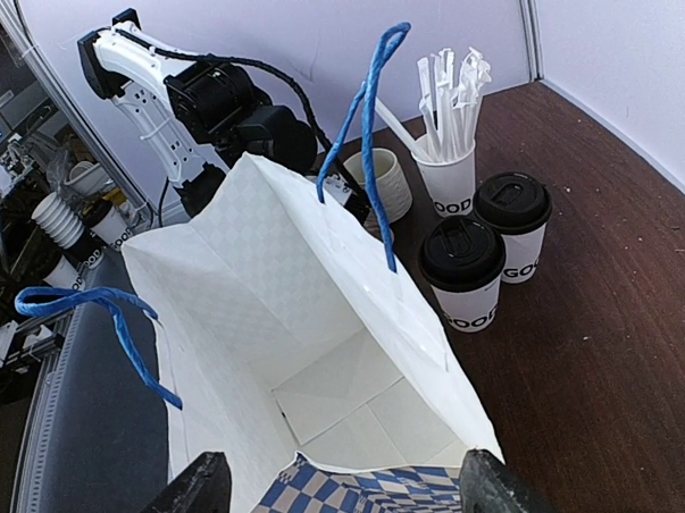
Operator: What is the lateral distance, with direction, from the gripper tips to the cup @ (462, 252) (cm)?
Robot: right 11.4
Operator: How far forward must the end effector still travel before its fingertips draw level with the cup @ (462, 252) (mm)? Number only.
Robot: 265
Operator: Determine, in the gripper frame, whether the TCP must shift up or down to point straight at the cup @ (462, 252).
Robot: down
